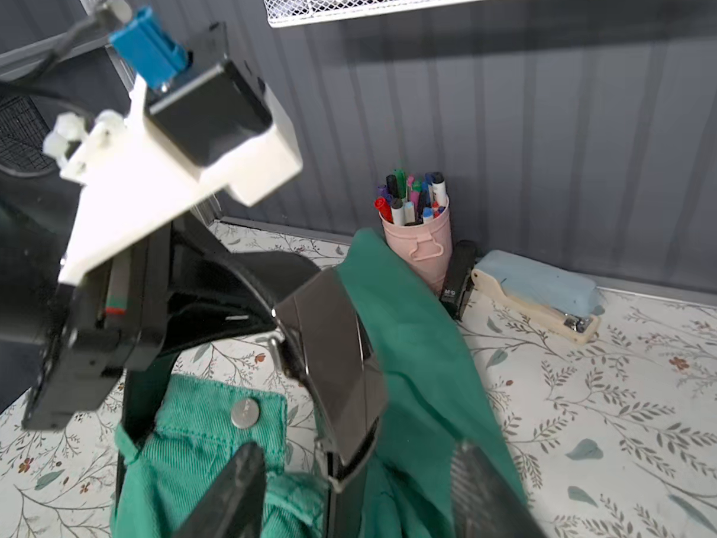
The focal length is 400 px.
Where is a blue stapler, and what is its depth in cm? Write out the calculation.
Position in the image: (554, 295)
Opposite edges: (528, 316), (550, 265)
Apparent span = √((550 − 528)² + (316 − 265)²) = 56 px
Physical span ≈ 6.6 cm
Distance from the camera = focal length × physical span ÷ apparent span = 400 × 6.6 ÷ 56 = 47.1 cm
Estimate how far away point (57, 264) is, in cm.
14.6
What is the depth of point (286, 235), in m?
0.757
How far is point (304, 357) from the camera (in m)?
0.163
